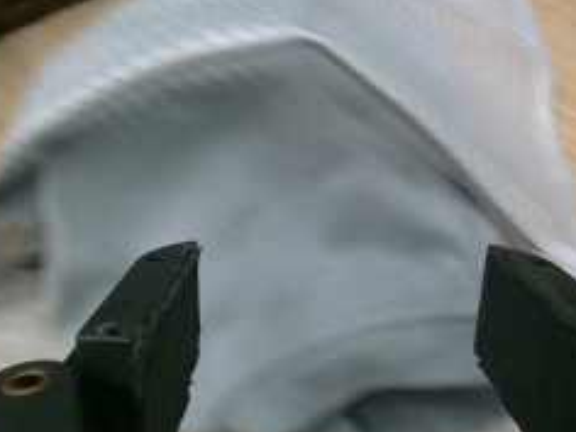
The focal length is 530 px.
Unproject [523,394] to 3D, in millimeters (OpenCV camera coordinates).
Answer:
(38, 29, 84)

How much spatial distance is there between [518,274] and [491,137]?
164mm

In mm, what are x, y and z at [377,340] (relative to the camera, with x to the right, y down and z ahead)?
(29, 41, 172)

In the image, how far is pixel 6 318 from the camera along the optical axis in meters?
0.201

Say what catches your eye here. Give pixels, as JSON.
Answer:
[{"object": "pale blue cloth", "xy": [296, 279]}]

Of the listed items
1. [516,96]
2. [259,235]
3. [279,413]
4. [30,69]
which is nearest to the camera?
[279,413]

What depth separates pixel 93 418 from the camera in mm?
66

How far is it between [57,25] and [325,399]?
0.274 meters

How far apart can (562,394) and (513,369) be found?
15 mm

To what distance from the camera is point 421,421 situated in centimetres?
17.4

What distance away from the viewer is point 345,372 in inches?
6.66

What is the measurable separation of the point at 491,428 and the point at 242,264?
0.330 feet

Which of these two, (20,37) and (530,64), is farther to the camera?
(20,37)

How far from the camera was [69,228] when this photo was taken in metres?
0.185

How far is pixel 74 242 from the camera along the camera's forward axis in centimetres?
18.6

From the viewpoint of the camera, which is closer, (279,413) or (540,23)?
(279,413)

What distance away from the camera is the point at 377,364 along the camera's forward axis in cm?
17.0

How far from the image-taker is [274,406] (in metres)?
0.168
